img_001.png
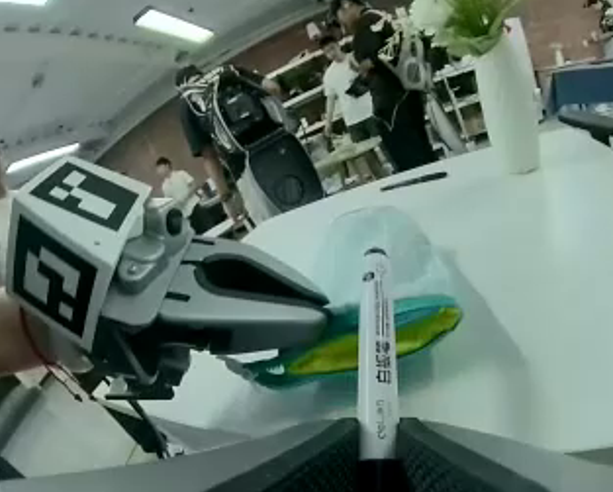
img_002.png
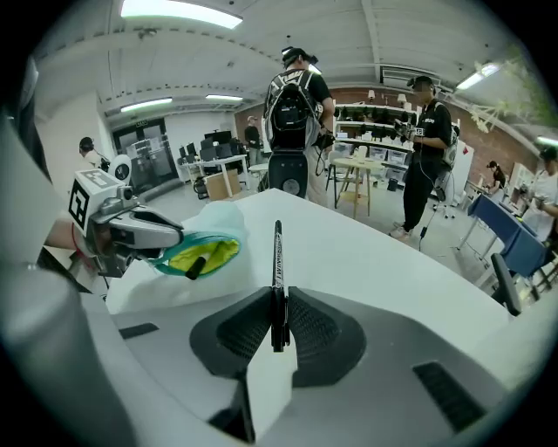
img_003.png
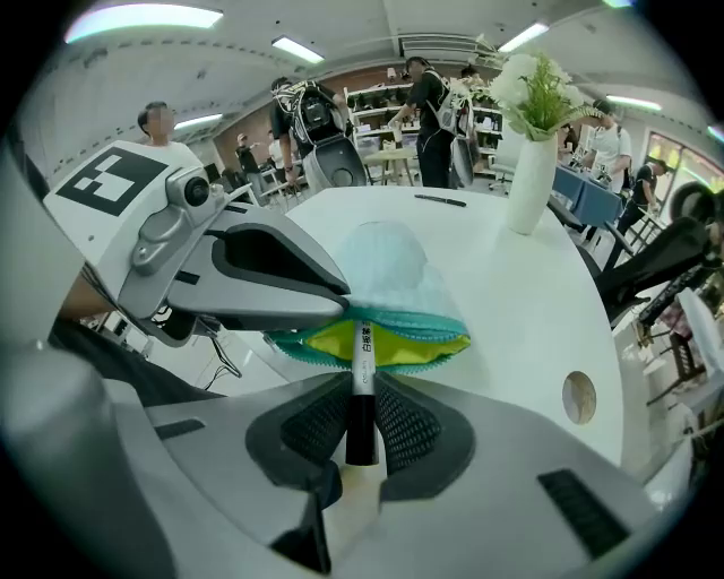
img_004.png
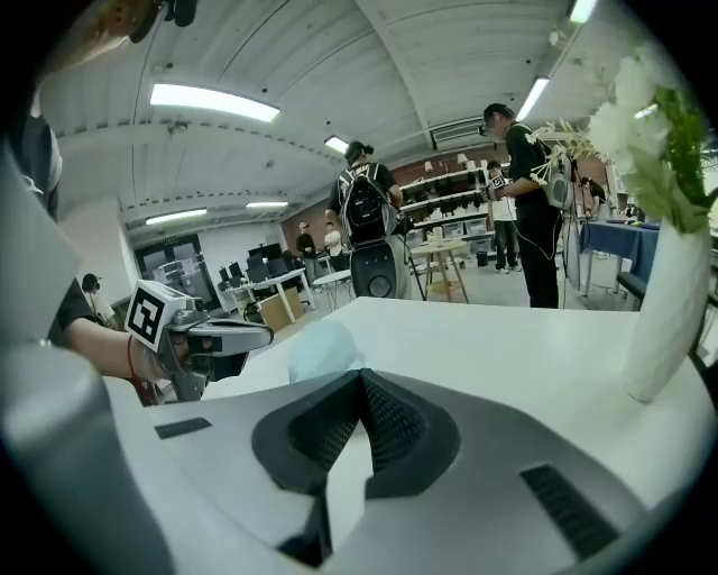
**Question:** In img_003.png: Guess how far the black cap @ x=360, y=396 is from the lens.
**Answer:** 0.10 meters or so.

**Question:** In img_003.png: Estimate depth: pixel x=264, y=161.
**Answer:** It's 3.59 meters away.

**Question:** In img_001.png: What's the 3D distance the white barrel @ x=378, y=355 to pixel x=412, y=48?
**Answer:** They're about 1.91 meters apart.

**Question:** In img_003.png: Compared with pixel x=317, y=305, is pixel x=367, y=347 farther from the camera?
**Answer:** yep

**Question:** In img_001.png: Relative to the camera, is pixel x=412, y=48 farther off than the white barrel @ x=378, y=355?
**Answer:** yep

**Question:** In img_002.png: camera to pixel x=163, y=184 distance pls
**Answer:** That's 3.89 meters.

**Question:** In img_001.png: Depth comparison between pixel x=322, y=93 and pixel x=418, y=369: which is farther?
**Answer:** pixel x=322, y=93

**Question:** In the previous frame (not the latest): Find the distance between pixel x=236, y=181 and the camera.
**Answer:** Maybe 2.09 meters.

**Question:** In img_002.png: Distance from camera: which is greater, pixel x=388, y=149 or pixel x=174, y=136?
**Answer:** Looks like pixel x=174, y=136.

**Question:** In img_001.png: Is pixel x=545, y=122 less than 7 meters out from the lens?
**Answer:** yep

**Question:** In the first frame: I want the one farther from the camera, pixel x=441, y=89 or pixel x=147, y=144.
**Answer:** Pixel x=147, y=144 is further.

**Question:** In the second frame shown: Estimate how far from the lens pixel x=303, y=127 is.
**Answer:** It's 0.78 meters away.

